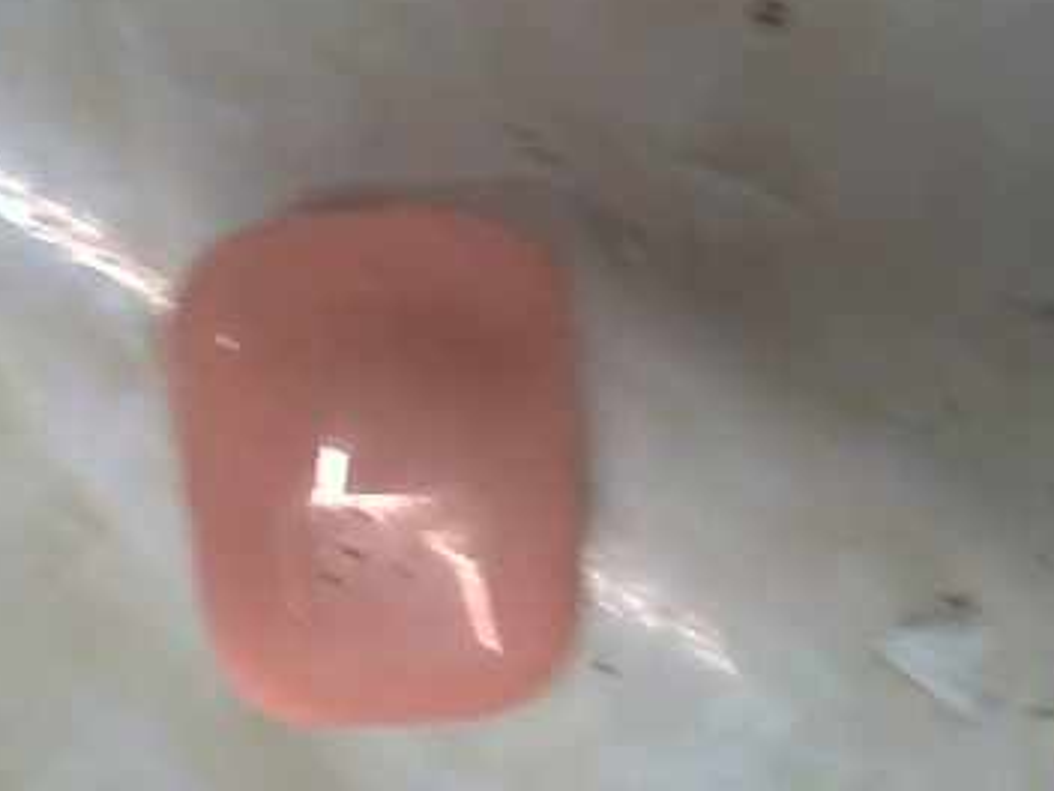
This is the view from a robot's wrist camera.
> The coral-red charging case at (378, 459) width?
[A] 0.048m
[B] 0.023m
A
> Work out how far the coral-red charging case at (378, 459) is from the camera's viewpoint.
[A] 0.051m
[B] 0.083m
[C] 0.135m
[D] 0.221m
C
